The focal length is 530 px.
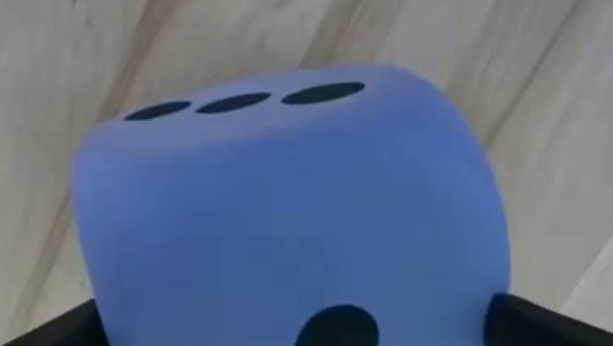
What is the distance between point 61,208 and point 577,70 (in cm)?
16.5

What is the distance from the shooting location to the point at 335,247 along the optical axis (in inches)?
3.60

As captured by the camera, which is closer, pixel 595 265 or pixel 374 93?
pixel 374 93

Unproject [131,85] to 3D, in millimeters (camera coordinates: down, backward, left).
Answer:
(-25, -148, 50)

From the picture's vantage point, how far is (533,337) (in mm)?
93

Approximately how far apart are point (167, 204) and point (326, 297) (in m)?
0.032

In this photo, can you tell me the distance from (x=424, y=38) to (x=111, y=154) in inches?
4.09

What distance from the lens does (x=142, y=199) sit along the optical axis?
0.282 ft

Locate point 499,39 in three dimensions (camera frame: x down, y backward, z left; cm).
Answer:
(-3.9, -16.8, -5.7)

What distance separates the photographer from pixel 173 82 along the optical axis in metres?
0.150

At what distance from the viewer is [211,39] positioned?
0.149 meters

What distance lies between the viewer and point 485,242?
0.104 metres

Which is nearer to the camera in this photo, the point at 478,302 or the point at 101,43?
the point at 478,302

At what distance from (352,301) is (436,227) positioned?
0.066 ft

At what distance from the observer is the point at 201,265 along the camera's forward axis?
85 mm

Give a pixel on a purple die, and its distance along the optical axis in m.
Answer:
(287, 275), 0.089 m

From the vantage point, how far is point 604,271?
0.672ft

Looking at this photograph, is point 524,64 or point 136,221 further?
point 524,64
